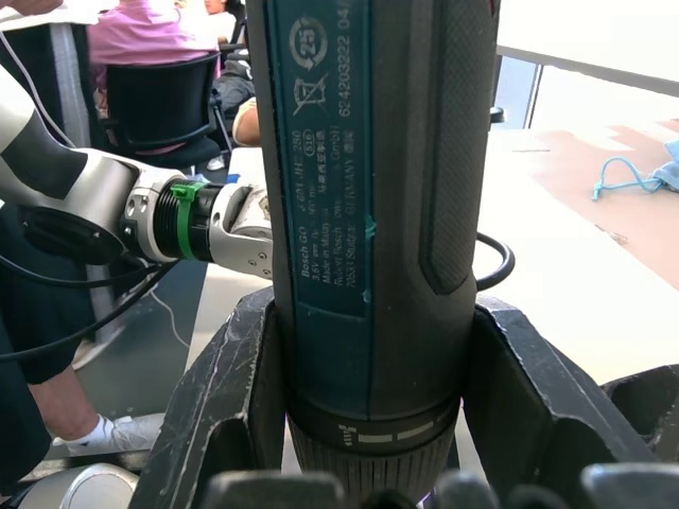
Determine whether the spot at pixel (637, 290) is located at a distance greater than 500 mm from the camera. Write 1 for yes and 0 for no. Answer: 0
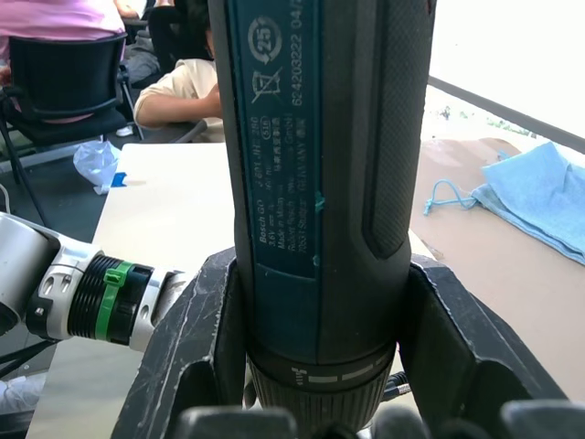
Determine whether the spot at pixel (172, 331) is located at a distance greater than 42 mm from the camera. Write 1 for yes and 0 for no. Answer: 1
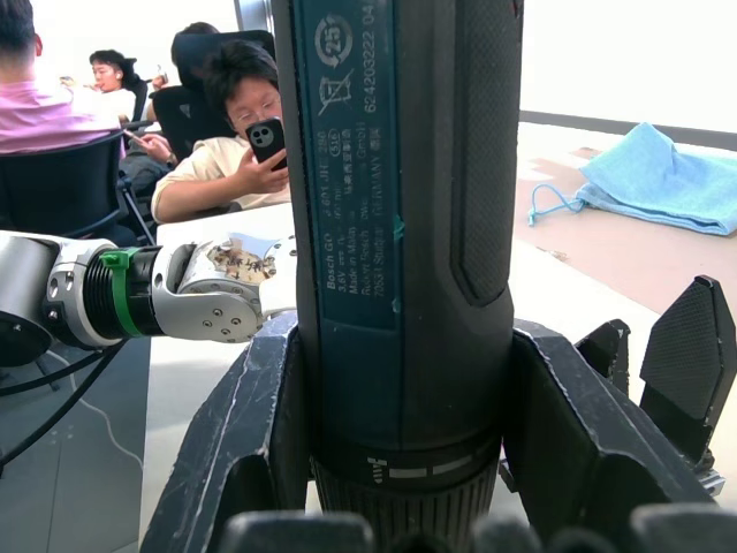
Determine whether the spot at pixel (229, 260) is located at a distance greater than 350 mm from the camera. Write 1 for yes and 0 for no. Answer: 0
